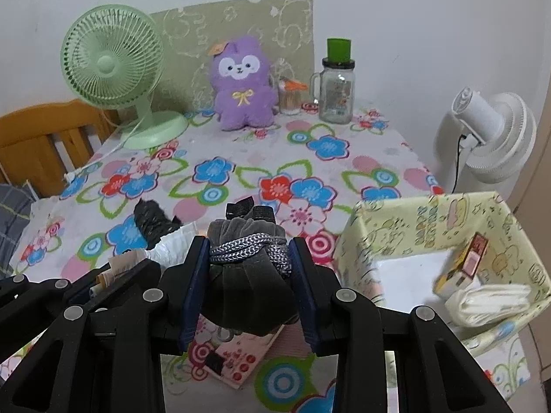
Question: Would a depth camera at this viewpoint give the pale green fan a lesser depth reading than the pouch?
Answer: no

Question: The pale green fan sits toward which compass direction, west or east, if this photo was taken with the camera level and looking north?
Answer: west

Question: To keep a tool well away from the pouch, on which side of the pale green fan should it wait, right or left in the image?
Answer: left

Question: Suppose a leash fixed at the camera lets a toy go as far as the pouch at most. Could the toy get to the pale green fan?
Answer: no

Question: If you crop this photo a little at a time from the top edge, which of the purple plush toy or the pouch gets cut off first?
Answer: the purple plush toy

